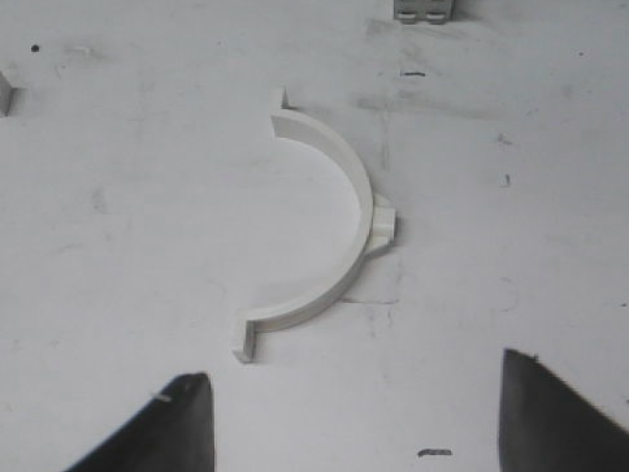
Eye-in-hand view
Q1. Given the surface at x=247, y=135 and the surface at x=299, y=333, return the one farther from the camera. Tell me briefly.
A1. I'd go with the surface at x=247, y=135.

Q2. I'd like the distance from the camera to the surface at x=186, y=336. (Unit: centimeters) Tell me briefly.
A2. Roughly 32.4 cm.

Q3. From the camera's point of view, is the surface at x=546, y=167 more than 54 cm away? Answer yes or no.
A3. No.

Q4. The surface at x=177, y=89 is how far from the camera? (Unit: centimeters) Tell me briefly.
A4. About 39.0 cm.

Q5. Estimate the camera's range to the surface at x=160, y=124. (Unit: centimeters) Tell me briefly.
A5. Roughly 38.0 cm from the viewpoint.

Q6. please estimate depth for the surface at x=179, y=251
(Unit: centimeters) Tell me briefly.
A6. Looks like 34.4 cm.

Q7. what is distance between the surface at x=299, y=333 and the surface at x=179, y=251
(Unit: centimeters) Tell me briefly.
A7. roughly 7.9 cm

